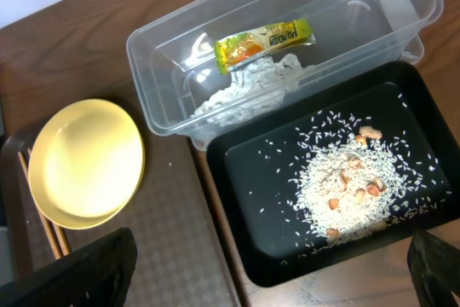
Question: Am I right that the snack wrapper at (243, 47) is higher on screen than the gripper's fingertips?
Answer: yes

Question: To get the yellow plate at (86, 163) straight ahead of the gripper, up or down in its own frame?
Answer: down

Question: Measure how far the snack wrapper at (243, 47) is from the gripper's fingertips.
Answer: 32.4 centimeters

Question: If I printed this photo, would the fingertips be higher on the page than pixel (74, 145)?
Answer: no

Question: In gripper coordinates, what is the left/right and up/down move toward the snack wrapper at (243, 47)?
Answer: 3.6 centimeters left, then 4.6 centimeters up

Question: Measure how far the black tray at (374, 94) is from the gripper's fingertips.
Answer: 31.8 centimeters

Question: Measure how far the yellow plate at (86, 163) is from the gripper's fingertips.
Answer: 41.8 centimeters

